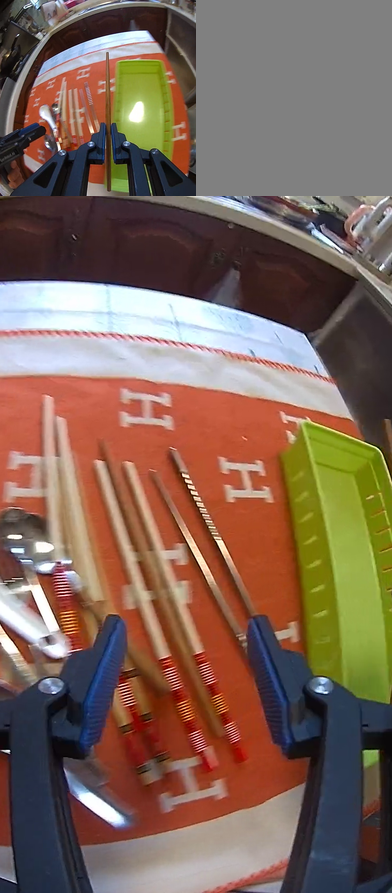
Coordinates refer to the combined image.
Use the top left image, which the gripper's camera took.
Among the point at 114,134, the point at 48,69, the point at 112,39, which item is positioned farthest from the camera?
the point at 48,69

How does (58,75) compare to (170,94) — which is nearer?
(170,94)

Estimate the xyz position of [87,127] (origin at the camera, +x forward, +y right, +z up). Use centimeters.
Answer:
(23.2, -2.9, -7.5)

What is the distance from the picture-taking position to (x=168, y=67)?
21.0 cm

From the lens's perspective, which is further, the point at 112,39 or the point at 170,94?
the point at 112,39

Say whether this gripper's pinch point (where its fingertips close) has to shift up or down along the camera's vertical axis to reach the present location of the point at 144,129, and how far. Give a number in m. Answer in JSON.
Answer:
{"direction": "down", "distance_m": 0.025}

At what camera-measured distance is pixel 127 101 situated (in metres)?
0.217

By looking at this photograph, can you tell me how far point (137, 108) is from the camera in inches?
7.93

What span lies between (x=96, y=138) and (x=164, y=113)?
0.557ft

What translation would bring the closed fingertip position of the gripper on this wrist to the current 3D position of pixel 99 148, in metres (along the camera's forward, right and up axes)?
(-0.056, -0.013, 0.001)

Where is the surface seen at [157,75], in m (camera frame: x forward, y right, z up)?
(0.212, 0.160, 0.066)

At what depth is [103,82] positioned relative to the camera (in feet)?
0.885

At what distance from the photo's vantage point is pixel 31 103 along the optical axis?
400mm

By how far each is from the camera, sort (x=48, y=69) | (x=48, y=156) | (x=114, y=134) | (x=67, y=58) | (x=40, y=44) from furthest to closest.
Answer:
(x=40, y=44) → (x=48, y=69) → (x=67, y=58) → (x=48, y=156) → (x=114, y=134)

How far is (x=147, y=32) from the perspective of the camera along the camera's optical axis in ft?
1.046

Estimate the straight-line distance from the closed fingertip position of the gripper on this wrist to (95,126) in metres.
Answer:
0.104

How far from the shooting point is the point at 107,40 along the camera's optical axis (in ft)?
1.212

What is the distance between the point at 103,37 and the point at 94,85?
0.297 m

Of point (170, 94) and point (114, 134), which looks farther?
point (170, 94)

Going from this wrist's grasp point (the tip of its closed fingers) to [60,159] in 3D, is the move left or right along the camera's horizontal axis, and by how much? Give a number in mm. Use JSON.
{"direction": "left", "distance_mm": 43}

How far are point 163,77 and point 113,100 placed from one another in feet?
0.464

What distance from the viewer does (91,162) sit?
6.2 cm

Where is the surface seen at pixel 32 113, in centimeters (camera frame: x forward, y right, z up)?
(36.0, -31.5, -6.7)

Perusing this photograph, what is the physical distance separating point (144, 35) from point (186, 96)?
2.018 ft

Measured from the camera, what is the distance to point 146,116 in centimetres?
18.7

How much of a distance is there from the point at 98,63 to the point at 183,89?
2.506ft

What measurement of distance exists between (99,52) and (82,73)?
11.2 cm
